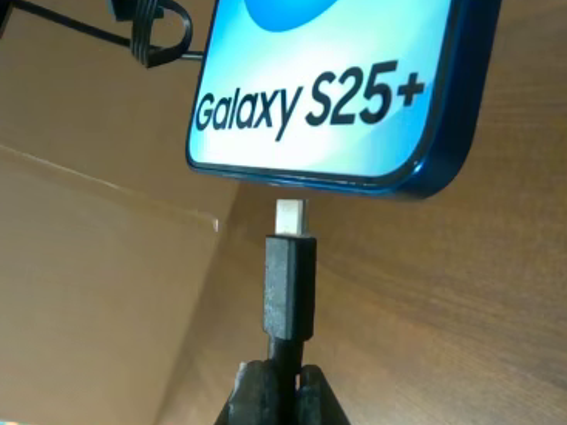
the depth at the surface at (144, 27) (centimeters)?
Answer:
It's about 22 cm away.
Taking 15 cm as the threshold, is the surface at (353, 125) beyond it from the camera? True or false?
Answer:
False
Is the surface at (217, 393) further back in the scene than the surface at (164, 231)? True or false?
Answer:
False
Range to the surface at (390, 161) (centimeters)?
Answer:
Maybe 6 cm.
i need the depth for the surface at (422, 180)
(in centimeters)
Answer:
Around 6 cm.
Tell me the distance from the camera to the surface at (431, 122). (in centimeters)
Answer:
The camera is 6 cm from the surface at (431, 122).
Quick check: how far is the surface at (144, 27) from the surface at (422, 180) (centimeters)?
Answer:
Approximately 19 cm.
